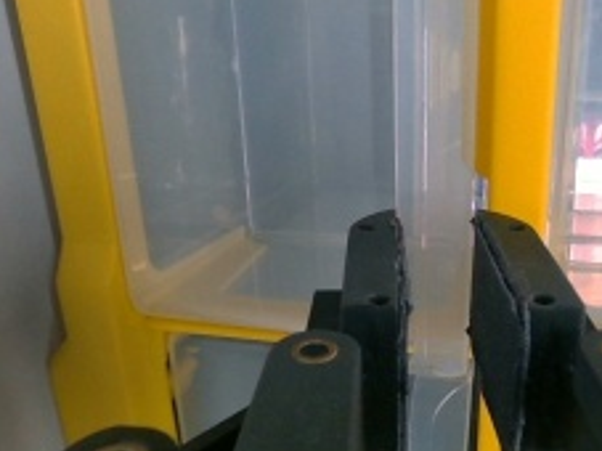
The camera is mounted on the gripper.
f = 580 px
Question: Tell me the distance from the camera to pixel (x=587, y=423).
Answer: 0.063 metres.

Question: Tell me the distance from the camera to pixel (x=70, y=51).
Answer: 0.107 metres.

Question: Tell me the distance from the camera to pixel (x=102, y=165).
Answer: 0.117 metres.

Question: Tell me the distance from the camera to pixel (x=25, y=279).
Answer: 0.144 metres.

Question: Tell me the distance from the camera to pixel (x=279, y=306).
Answer: 0.129 metres.

